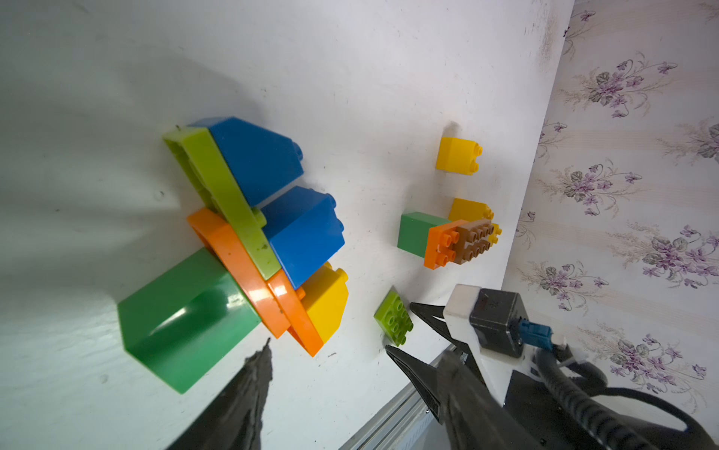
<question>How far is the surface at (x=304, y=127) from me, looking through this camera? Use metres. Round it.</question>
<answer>Estimated at 0.15 metres.</answer>
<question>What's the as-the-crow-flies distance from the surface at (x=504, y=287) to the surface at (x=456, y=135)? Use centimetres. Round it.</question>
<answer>It's about 62 centimetres.</answer>
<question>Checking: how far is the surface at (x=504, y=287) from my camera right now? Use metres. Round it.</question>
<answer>0.74 metres, roughly.</answer>
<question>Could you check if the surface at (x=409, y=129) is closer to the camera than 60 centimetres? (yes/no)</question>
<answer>yes</answer>
